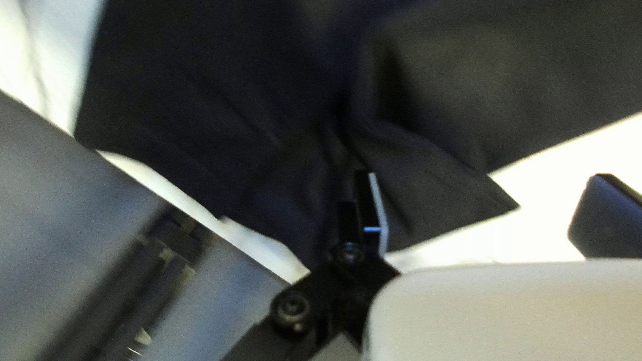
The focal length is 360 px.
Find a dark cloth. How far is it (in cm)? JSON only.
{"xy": [264, 95], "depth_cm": 18.7}
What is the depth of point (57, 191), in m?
0.26
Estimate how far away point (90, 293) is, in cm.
24.4
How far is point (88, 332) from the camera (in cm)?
23.3
